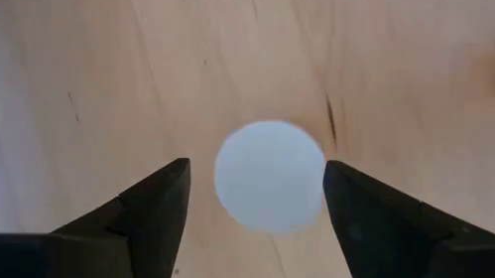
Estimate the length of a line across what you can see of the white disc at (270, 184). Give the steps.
Real span: about 4.0 cm
Edges: (270, 121), (270, 231)
Span in the image = 231 - 121 = 110 px
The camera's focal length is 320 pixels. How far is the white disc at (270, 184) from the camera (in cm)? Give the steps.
Depth = focal length * real span / span in the image = 320 * 4.0 / 110 = 11.6 cm
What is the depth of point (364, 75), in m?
0.172
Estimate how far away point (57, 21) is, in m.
0.224
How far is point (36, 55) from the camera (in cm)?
23.0
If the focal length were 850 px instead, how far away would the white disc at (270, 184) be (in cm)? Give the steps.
Depth = focal length * real span / span in the image = 850 * 4.0 / 110 = 30.9 cm
